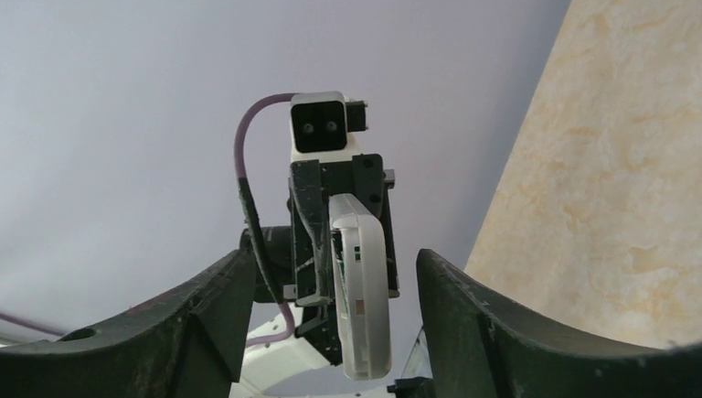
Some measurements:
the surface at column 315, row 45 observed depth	27 in.
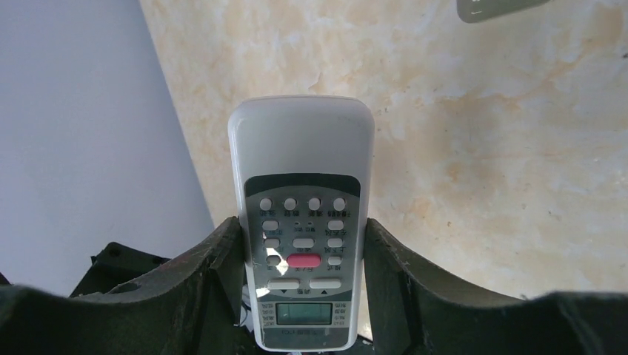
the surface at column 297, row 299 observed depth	6 in.
